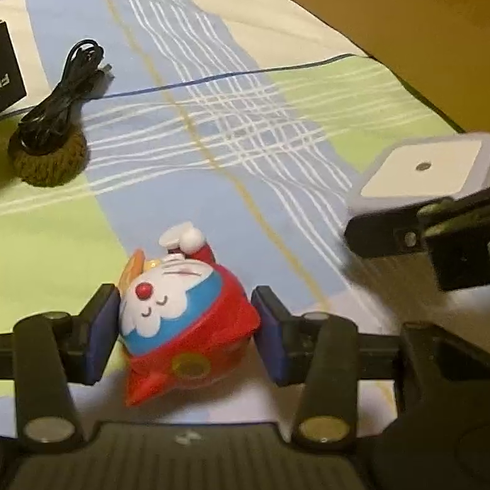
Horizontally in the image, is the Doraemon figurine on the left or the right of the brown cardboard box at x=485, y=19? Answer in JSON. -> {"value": "left"}
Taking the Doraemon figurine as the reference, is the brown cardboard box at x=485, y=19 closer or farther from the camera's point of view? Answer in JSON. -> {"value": "farther"}
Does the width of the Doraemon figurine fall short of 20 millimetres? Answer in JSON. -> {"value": false}
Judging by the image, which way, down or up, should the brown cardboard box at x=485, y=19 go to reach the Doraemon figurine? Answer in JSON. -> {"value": "down"}
